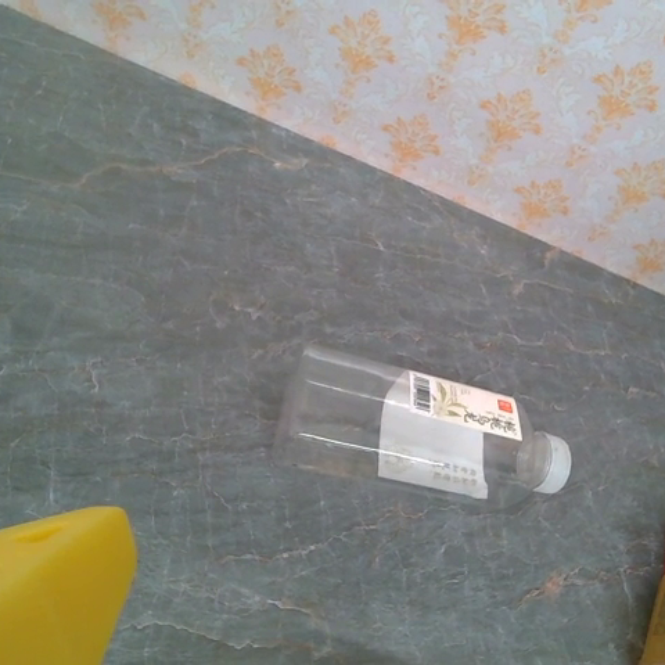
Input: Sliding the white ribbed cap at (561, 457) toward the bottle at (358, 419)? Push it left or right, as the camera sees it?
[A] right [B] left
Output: B
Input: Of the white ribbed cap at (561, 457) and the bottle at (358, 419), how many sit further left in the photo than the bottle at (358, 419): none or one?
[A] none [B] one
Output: A
